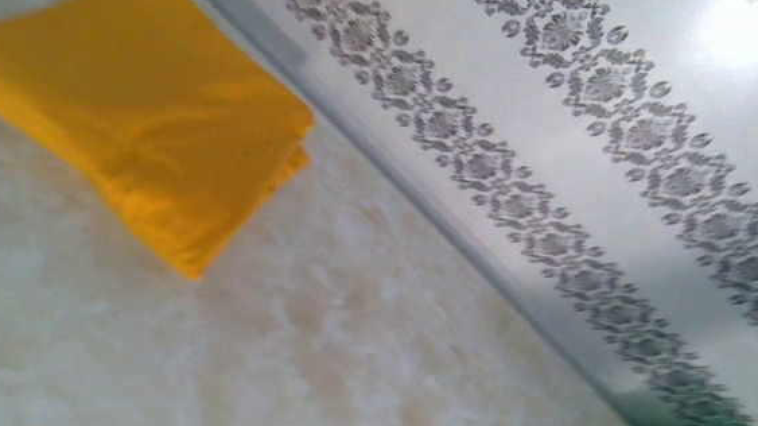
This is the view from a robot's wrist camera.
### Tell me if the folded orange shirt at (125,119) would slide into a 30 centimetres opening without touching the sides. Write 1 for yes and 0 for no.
1

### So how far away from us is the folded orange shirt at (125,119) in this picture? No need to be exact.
35 centimetres

